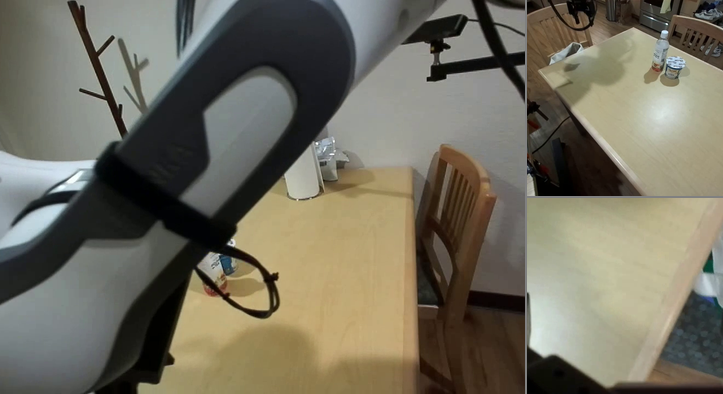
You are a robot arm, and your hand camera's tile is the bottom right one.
Prompt: Is it the surface at [597, 390] or the surface at [548, 341] that's farther from the camera?
Response: surface at [548, 341]

Prompt: ok so the surface at [552, 288] and the surface at [698, 299], which one is further away from the camera in this shot
Response: surface at [698, 299]

Prompt: Is the surface at [661, 303] nearer than 0.5m to the camera or not? Return a boolean.
Response: True

Prompt: How much distance separates the camera from the surface at [632, 289], in m? Just the number.
Response: 0.349

Prompt: Let me know the depth of the surface at [585, 236]. In m, please. Just the number.
Response: 0.330

Prompt: From the surface at [552, 288], how far is the surface at [548, 341], in m? Just the number.
Response: 0.057

